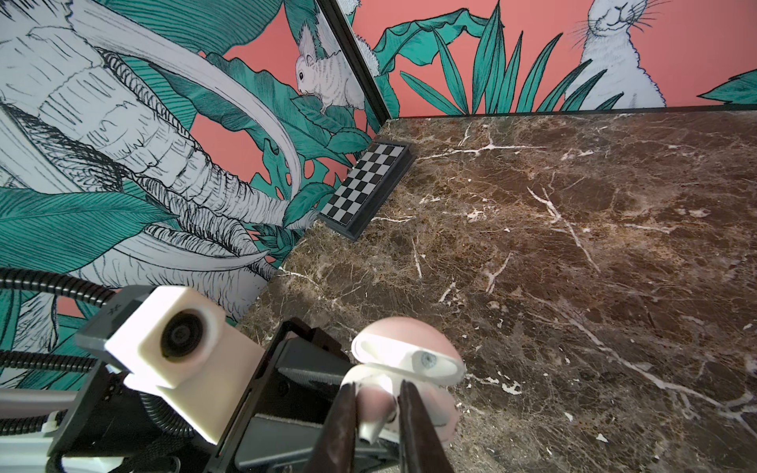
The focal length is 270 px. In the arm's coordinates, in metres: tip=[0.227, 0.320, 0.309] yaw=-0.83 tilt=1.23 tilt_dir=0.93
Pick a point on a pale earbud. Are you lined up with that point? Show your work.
Pale earbud: at (379, 408)
Going straight down, the gripper lands at: (497, 457)
Gap right in the picture: about 0.000 m
Gap up in the picture: about -0.003 m
Picture right, in the arm's axes = (cos(yaw), sin(yaw)) = (cos(-0.83), sin(-0.83)) = (0.675, -0.738)
Picture up, in the arm's axes = (-sin(yaw), cos(yaw)) = (0.738, 0.675)
Move = gap right * picture right + gap up * picture up = 0.000 * (0.675, -0.738) + (-0.003) * (0.738, 0.675) = (-0.002, -0.002) m
New position = tip + move = (0.227, 0.320) + (-0.002, -0.002) = (0.225, 0.318) m
Length of the move = sqrt((-0.002)^2 + (-0.002)^2) = 0.003 m
Lined up (within 0.02 m)? 0.003 < 0.02, so yes
